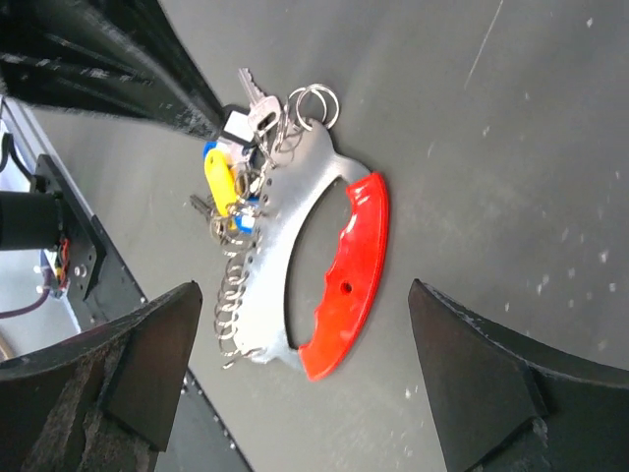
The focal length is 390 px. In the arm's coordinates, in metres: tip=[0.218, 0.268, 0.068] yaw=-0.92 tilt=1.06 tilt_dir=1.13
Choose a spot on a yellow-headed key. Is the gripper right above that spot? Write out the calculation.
Yellow-headed key: pixel (219, 176)
Where the gripper would land: (371, 281)
Offset right in the image ≈ -0.108 m
Offset up in the image ≈ 0.062 m
Image right, in the arm's axes = (cos(yaw), sin(yaw)) = (cos(-0.92), sin(-0.92)) = (0.606, -0.796)
Image up, in the arm's axes = (-sin(yaw), cos(yaw)) = (0.796, 0.606)
Move = offset right · image right + offset up · image up = -0.108 · (0.606, -0.796) + 0.062 · (0.796, 0.606) = (-0.016, 0.124) m
New position = tip + move = (0.218, 0.268) + (-0.016, 0.124) = (0.202, 0.392) m
Distance to move = √((-0.016)² + 0.124²) = 0.125 m
Lined up (within 0.02 m)? 0.125 ≥ 0.02, so no
